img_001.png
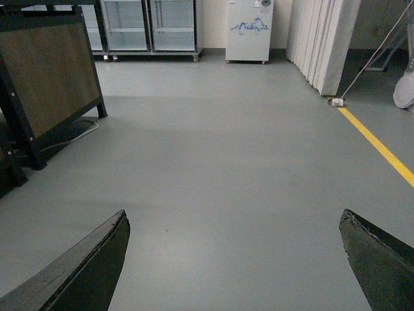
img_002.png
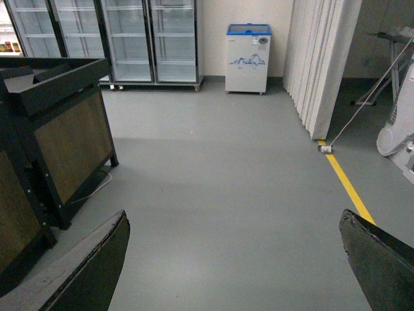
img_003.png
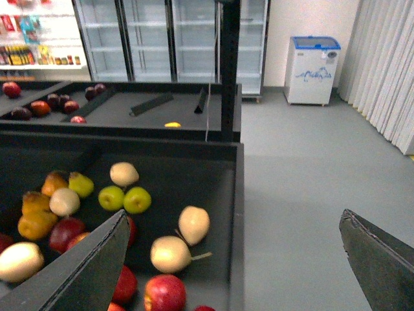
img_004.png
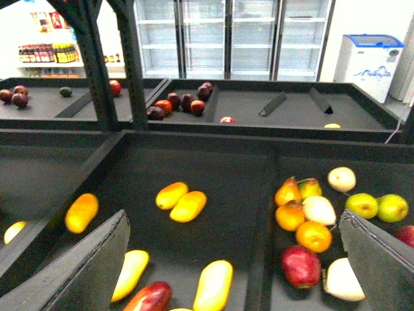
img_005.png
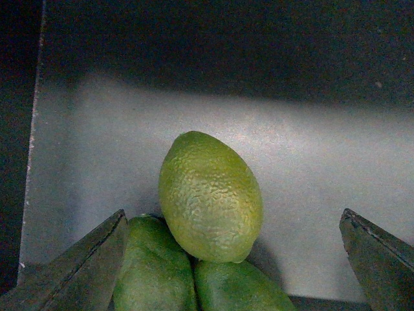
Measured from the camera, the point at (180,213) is 14.4 centimeters away.
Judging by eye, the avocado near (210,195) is 14.0 centimeters from the camera.
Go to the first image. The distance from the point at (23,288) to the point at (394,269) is 9.9 centimeters.
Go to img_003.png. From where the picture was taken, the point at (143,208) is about 73.7 centimeters away.
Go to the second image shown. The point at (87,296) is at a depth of 7.6 centimeters.
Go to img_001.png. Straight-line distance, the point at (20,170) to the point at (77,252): 124.2 centimeters.
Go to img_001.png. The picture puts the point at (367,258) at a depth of 8.2 centimeters.
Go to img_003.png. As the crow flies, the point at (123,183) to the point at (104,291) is 76.9 centimeters.
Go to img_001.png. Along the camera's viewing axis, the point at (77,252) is 7.6 centimeters out.
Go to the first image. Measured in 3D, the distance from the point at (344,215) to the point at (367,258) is 1.8 centimeters.
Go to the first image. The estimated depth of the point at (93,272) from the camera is 7.7 centimeters.
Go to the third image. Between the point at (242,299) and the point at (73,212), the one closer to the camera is the point at (242,299).
